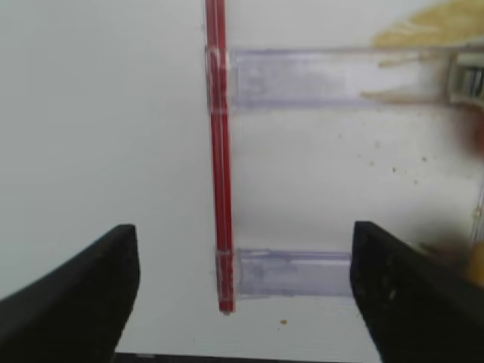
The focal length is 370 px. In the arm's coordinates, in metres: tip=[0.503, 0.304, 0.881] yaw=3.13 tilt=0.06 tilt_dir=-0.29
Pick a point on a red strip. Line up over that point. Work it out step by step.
Red strip: pixel (218, 165)
Going straight down, the gripper lands at: (253, 144)
Offset right in the picture: about -0.022 m
Offset up in the picture: about -0.014 m
Picture right, in the arm's axes = (cos(yaw), sin(yaw)) = (cos(3.13), sin(3.13)) = (-1.000, 0.012)
Picture up, in the arm's axes = (-sin(yaw), cos(yaw)) = (-0.012, -1.000)
Move = offset right * picture right + offset up * picture up = -0.022 * (-1.000, 0.012) + (-0.014) * (-0.012, -1.000) = (0.022, 0.014) m
Goal = tip + move = (0.503, 0.304) + (0.022, 0.014) = (0.525, 0.318) m
Length of the move = sqrt(0.022^2 + 0.014^2) = 0.026 m
Lined up before the move (within 0.02 m)? 0.026 >= 0.02, so no
